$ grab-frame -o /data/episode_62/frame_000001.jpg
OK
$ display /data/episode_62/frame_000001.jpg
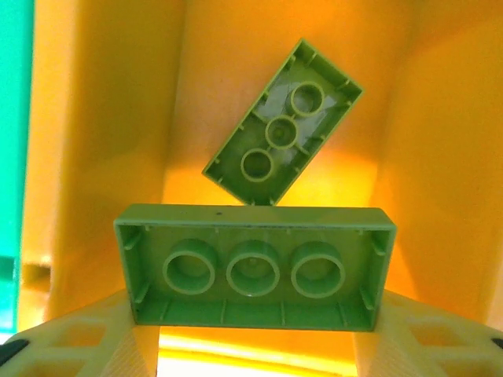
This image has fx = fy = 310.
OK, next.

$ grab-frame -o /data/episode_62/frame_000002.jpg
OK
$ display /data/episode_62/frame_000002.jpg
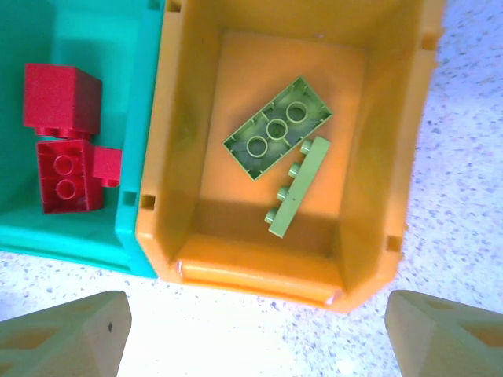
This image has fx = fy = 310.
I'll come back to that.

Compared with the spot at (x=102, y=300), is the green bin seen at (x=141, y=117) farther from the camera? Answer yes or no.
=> yes
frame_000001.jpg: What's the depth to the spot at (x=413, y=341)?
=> 6.2 cm
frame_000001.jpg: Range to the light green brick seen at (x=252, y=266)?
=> 7.7 cm
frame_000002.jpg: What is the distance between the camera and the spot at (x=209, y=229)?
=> 21.7 cm
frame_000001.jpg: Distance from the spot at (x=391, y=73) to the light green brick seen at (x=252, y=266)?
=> 11.3 cm
